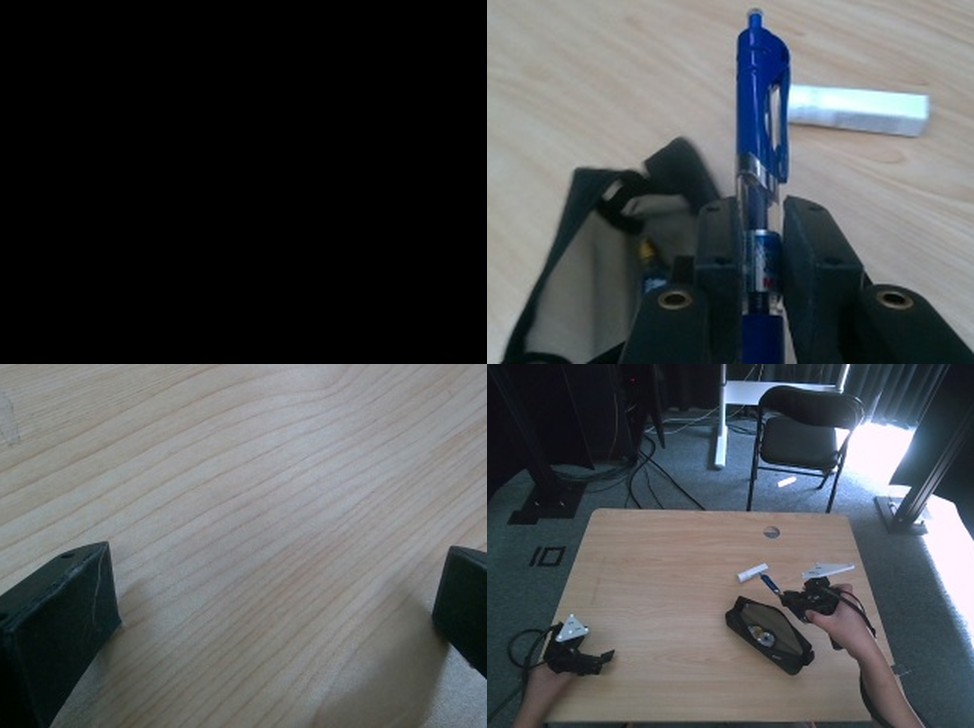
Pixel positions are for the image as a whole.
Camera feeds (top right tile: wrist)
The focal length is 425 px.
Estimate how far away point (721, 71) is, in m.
0.32
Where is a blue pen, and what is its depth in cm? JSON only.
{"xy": [760, 178], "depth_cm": 10.8}
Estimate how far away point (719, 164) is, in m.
0.28
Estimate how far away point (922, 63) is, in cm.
29.2
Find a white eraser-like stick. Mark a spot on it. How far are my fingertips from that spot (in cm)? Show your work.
Where the fingertips would meet: pixel (751, 240), depth ~ 11.2 cm
White eraser-like stick: pixel (860, 110), depth ~ 25.7 cm
Forward = object depth - fingertip depth = 25.7 - 11.2 = 14.5 cm
Right of the fingertips ~ 7.7 cm
Down from the fingertips ~ -7.1 cm
Straight-line distance = sqrt(forward**2 + right**2 + down**2) = sqrt(14.5**2 + 7.7**2 + (-7.1)**2) = 17.9 cm
